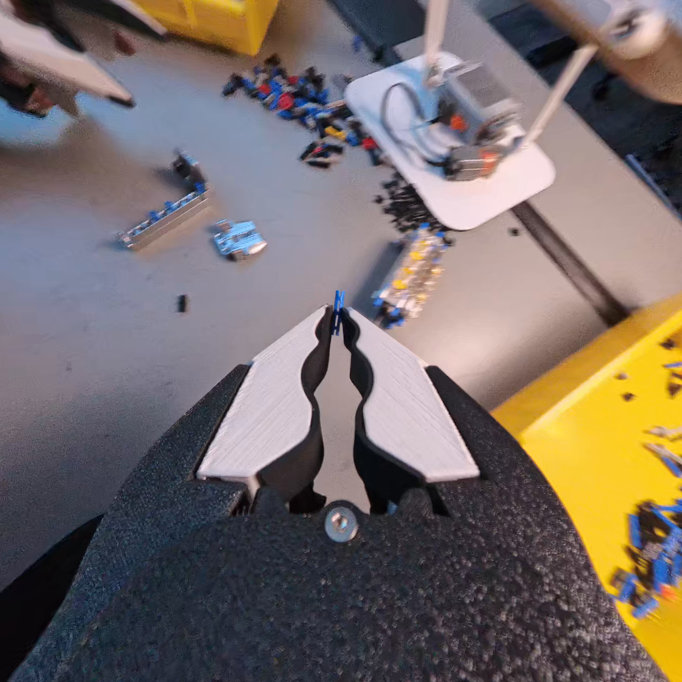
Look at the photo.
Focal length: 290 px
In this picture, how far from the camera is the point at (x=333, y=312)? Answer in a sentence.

From where the picture was taken, the point at (x=333, y=312) is about 13.3 cm away.

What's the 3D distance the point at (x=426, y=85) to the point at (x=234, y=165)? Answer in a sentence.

In the real scene, the point at (x=426, y=85) and the point at (x=234, y=165) are separated by 24.9 cm, point to point.

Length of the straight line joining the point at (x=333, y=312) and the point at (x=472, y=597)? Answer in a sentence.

The point at (x=333, y=312) and the point at (x=472, y=597) sit about 10.7 cm from each other.

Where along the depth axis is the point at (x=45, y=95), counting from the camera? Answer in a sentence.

The estimated depth of the point at (x=45, y=95) from the camera is 21.5 cm.

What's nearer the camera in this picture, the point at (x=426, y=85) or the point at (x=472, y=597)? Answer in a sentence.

Looking at the point at (x=426, y=85) and the point at (x=472, y=597), the camera sits closer to the point at (x=472, y=597).

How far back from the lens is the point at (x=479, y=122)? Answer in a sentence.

The image puts the point at (x=479, y=122) at a depth of 29.2 cm.

